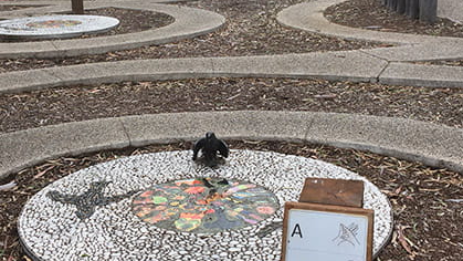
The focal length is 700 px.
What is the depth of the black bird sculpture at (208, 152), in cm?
471.9
